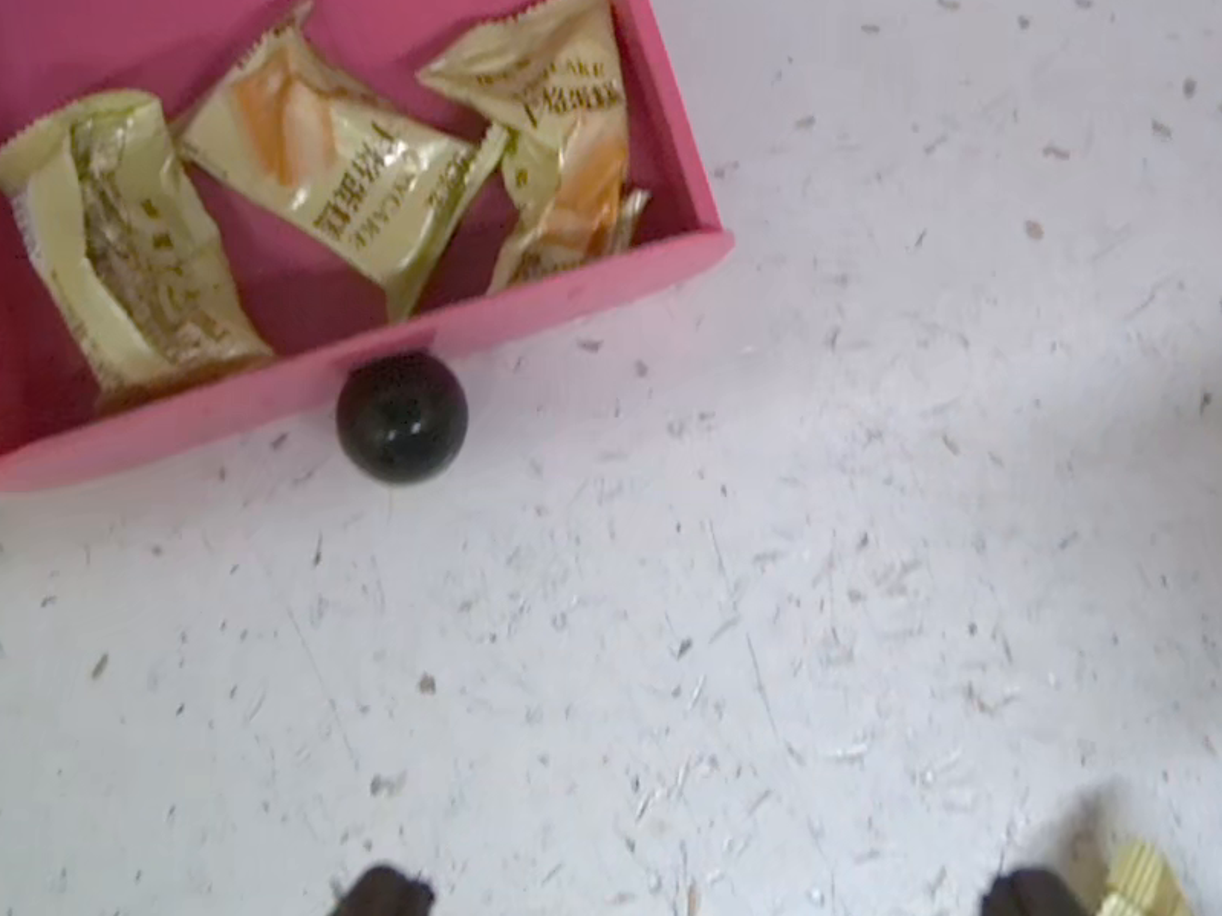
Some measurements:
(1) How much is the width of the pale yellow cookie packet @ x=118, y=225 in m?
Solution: 0.040 m
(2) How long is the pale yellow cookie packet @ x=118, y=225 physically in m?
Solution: 0.066 m
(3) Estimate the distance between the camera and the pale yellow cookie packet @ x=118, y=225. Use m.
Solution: 0.230 m
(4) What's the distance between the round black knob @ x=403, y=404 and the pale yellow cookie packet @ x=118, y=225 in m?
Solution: 0.073 m
